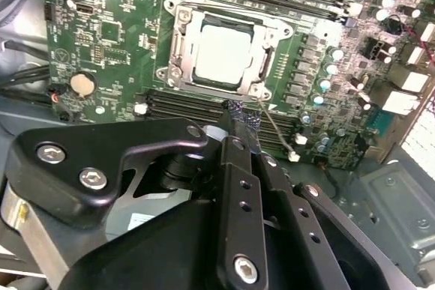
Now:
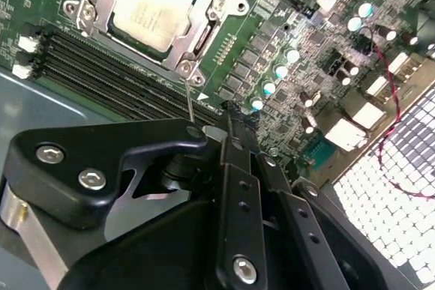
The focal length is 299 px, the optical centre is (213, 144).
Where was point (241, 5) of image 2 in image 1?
[286, 30]
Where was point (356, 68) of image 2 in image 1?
[393, 47]
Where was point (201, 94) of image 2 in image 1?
[270, 104]
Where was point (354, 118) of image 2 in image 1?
[403, 87]
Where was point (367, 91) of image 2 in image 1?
[408, 62]
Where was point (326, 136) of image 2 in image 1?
[383, 107]
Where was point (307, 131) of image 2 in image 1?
[365, 108]
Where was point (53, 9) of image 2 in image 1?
[149, 78]
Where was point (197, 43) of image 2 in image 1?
[260, 68]
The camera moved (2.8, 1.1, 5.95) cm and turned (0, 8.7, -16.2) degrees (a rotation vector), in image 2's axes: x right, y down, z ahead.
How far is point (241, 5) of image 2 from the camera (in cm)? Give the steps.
Match in image 1: (286, 30)
Lens distortion: small
With the camera's turn undone = (286, 30) rotated by (0, -8.7, 16.2) degrees = (268, 52)
Shift in y = 52 - 5 = 47 px
Pixels from centre = 52 - 144 = -92 px
Depth = (focal length * move down - pixels from centre * move ahead) / shift = (299 * 1.1 - (-92) * 5.95) / 47 = (328.9 - (-547.4)) / 47 = 876.3 / 47 = 18.6 cm
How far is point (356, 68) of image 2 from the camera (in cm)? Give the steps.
Match in image 1: (393, 47)
Lens distortion: small
With the camera's turn undone = (393, 47) rotated by (0, -8.7, 16.2) degrees = (354, 98)
Shift in y = 98 - 68 = 30 px
Pixels from centre = 98 - 144 = -46 px
Depth = (focal length * move down - pixels from centre * move ahead) / shift = (299 * 1.1 - (-46) * 5.95) / 30 = (328.9 - (-273.7)) / 30 = 602.6 / 30 = 20.1 cm
